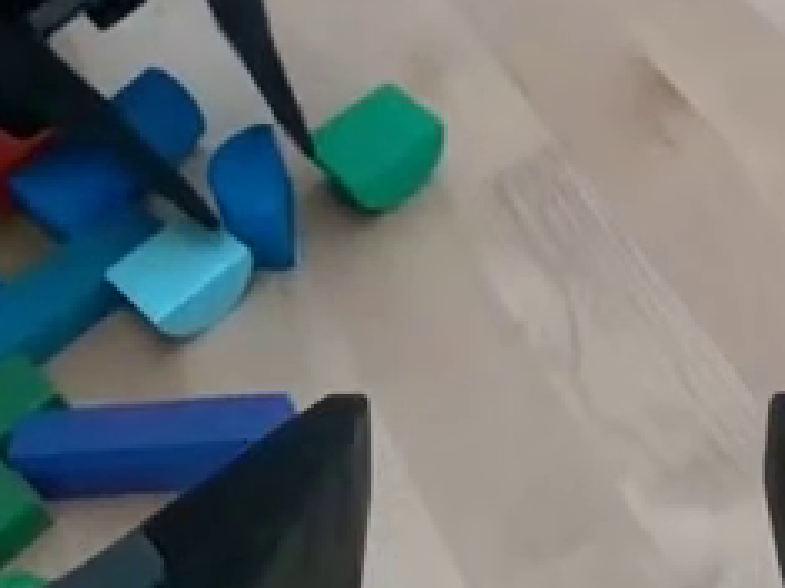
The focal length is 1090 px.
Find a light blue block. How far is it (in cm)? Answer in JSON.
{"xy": [182, 275], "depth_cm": 32.4}
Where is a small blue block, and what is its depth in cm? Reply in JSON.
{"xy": [138, 446], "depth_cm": 28.3}
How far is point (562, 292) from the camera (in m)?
0.33
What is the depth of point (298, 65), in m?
0.40
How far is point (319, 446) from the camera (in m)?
0.09
